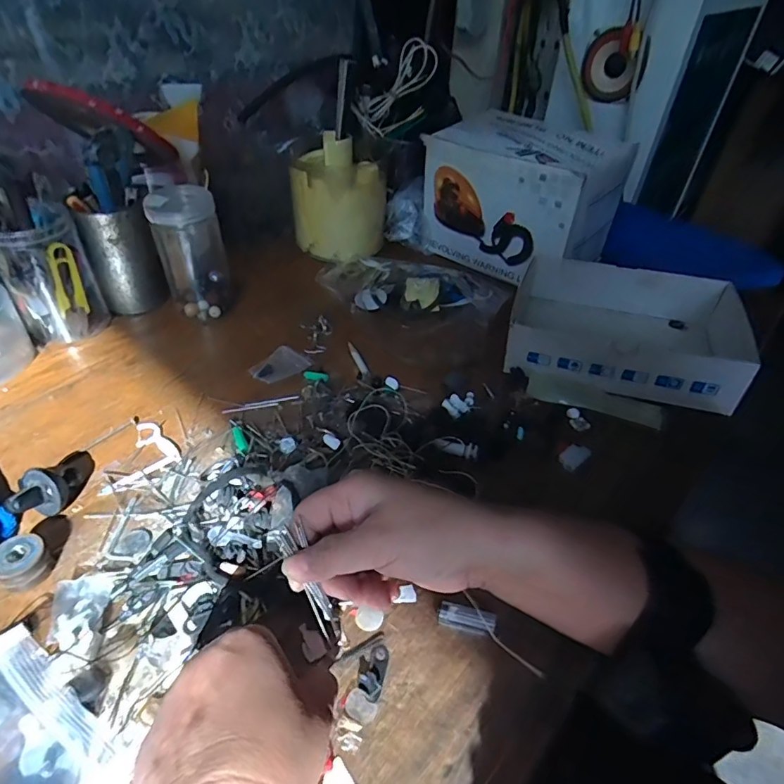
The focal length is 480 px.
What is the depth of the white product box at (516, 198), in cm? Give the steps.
Endpoints: (423, 197), (621, 197)
Actual span ≈ 24.7 cm
Span in the image = 621 − 423 = 198 px
Depth = focal length × actual span ÷ span in the image = 480 × 24.7 ÷ 198 = 59.9 cm
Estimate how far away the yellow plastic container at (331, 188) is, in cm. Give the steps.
Endpoints: (332, 131), (332, 262)
Actual span ≈ 17.3 cm
Span in the image = 262 − 131 = 131 px
Depth = focal length × actual span ÷ span in the image = 480 × 17.3 ÷ 131 = 63.4 cm
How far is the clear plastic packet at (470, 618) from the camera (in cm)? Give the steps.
Endpoints: (437, 612), (496, 626)
Actual span ≈ 3.6 cm
Span in the image = √((496 − 437)² + (626 − 612)²) = 61 px
Depth = focal length × actual span ÷ span in the image = 480 × 3.6 ÷ 61 = 28.3 cm
